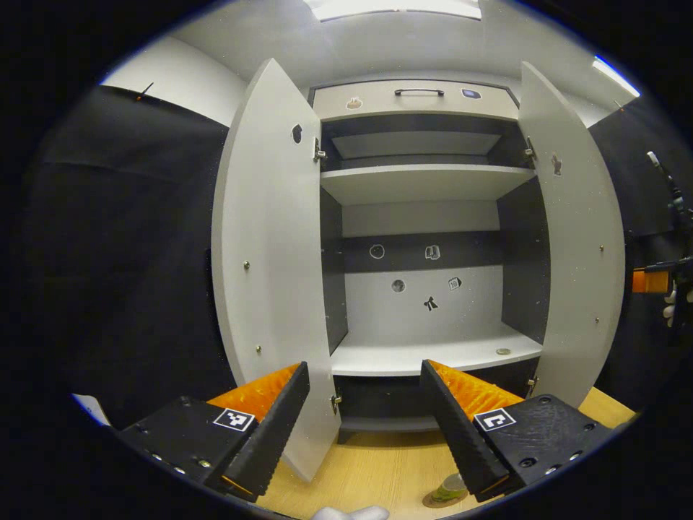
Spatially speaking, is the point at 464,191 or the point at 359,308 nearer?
the point at 464,191

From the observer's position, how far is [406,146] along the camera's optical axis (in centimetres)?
57.6

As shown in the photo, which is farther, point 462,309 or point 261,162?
point 462,309

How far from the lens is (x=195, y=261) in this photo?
2.532 feet

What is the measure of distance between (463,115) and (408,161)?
26.8cm

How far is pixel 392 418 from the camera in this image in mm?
434

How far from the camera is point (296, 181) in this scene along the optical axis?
333 mm

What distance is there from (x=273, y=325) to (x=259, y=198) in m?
0.165

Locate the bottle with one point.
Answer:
[448,490]

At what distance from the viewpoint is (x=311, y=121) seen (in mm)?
383

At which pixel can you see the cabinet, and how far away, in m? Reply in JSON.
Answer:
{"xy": [421, 217], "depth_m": 0.625}

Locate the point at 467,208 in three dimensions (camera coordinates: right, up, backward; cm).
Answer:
(35.3, 17.5, -59.8)

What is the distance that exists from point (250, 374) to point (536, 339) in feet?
1.818

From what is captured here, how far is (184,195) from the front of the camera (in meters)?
0.705

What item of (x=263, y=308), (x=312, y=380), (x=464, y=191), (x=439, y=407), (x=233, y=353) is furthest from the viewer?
(x=464, y=191)

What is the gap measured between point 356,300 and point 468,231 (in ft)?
1.322

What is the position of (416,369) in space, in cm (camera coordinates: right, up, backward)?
(13.2, -24.1, -38.5)

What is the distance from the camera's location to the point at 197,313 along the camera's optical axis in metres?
0.756

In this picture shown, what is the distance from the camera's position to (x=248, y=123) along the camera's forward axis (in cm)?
19.8
